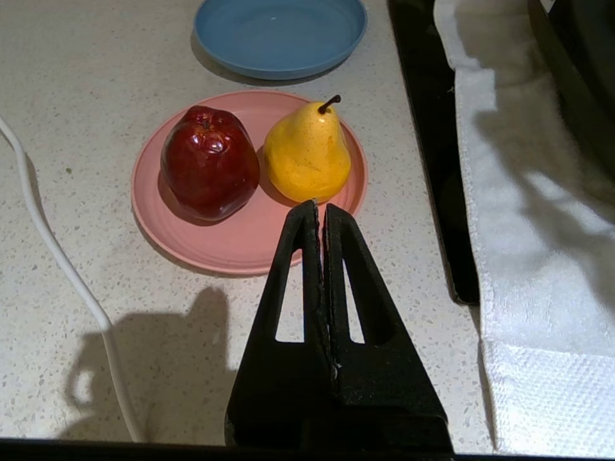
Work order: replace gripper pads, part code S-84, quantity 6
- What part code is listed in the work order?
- S-84
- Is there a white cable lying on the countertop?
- Yes, on the left side.
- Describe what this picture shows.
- A black gripper points toward a pink plate holding a dark red apple and a yellow pear on a speckled countertop, with a blue dish, a white cable and a white cloth nearby.
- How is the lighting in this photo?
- Indoor light with visible shadows.
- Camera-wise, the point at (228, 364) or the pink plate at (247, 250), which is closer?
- The point at (228, 364)
